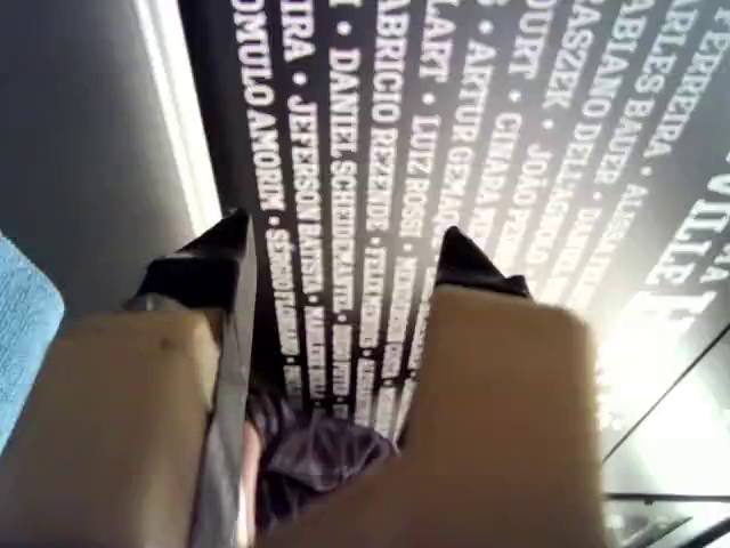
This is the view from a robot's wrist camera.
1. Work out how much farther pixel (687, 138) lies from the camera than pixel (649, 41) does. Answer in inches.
3.7 inches more distance.
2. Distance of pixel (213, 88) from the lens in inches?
Pixel (213, 88) sits about 23.8 inches away.
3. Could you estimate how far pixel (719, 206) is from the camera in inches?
I'd estimate 29.2 inches.
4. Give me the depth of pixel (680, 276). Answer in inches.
Approximately 33.8 inches.
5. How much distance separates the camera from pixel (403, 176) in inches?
About 27.6 inches.
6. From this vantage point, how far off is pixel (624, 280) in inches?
The camera is 34.0 inches from pixel (624, 280).
